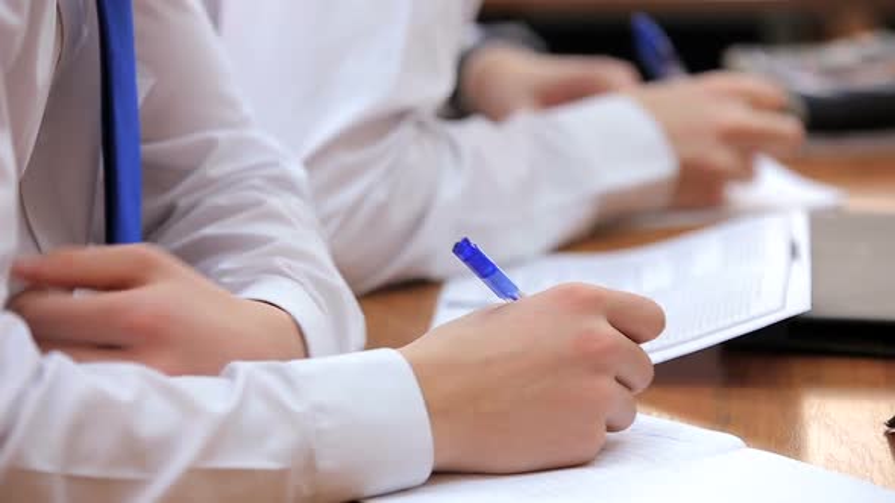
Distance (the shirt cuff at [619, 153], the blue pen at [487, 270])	0.48 meters.
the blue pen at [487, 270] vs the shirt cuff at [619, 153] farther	The shirt cuff.
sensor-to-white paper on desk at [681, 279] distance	1.47 meters.
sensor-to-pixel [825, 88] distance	2.00 meters.
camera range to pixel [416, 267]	1.54 meters.
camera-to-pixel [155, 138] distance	1.35 meters.
